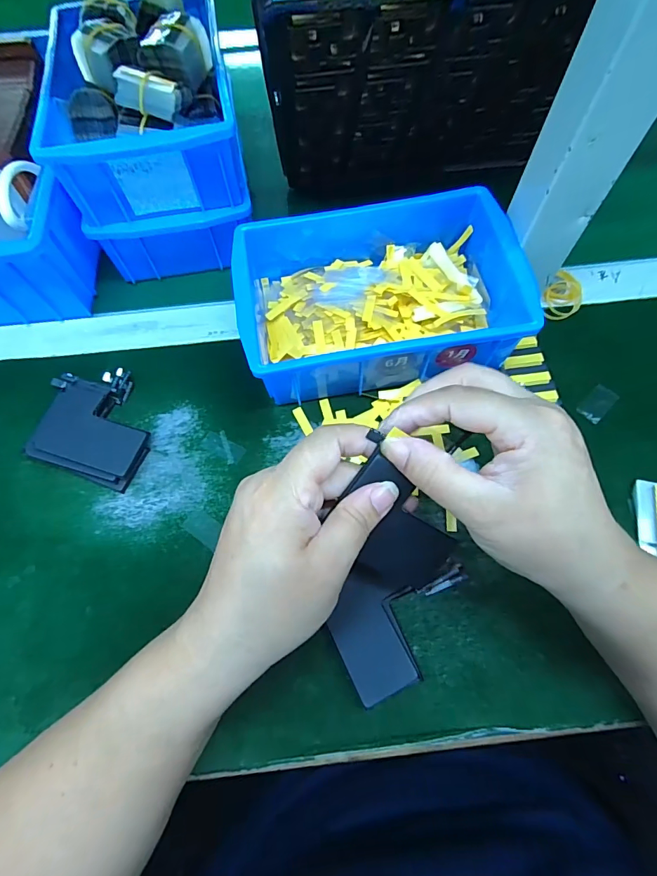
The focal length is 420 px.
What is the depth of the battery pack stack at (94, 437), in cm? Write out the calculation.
Edge pixels: (119, 367), (78, 474)
Physical span ≈ 8.7 cm
Span in the image = √((119 - 78)² + (474 - 367)²) = 115 px
Depth = focal length · physical span / span in the image = 420 · 8.7 / 115 = 31.8 cm
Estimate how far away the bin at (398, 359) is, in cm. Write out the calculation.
Edge pixels: (237, 322), (534, 275)
Physical span ≈ 23.5 cm
Span in the image = √((534 - 237)² + (322 - 275)²) = 301 px
Depth = focal length · physical span / span in the image = 420 · 23.5 / 301 = 32.8 cm
